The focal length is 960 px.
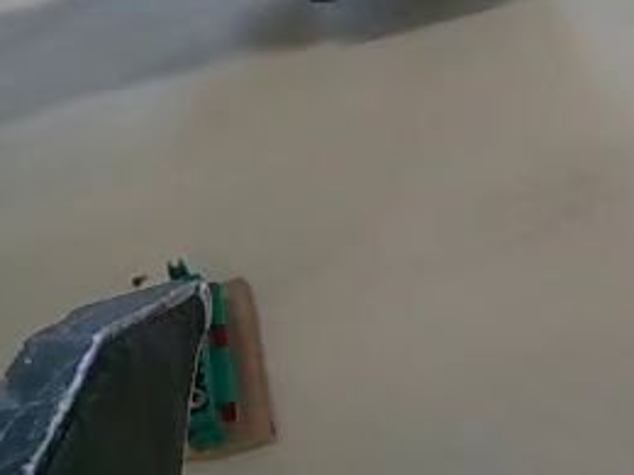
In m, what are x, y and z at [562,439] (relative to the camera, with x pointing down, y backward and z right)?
(0.048, -0.222, 0.058)

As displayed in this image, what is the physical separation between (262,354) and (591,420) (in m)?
0.084

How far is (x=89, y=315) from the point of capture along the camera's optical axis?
0.288 feet

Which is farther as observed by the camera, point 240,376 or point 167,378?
point 240,376

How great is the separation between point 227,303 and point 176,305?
0.165m

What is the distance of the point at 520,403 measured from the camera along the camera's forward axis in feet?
0.752

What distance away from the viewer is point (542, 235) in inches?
10.20

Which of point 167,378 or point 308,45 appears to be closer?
point 167,378

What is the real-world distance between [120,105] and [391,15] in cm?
9.4

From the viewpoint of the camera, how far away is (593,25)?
1.016ft

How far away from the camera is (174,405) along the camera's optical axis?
9.5 centimetres

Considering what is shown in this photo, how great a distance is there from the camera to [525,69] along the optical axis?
0.989ft

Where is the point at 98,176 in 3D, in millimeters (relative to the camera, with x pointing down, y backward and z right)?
(-18, -298, -63)

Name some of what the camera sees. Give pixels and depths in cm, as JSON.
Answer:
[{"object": "small brown-and-green block", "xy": [223, 390], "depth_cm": 24.1}]

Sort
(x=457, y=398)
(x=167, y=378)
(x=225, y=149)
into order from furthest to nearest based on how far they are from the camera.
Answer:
(x=225, y=149) > (x=457, y=398) > (x=167, y=378)

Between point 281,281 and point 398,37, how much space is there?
0.103 meters

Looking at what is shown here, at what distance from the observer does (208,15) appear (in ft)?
1.113

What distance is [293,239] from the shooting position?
27.2 centimetres
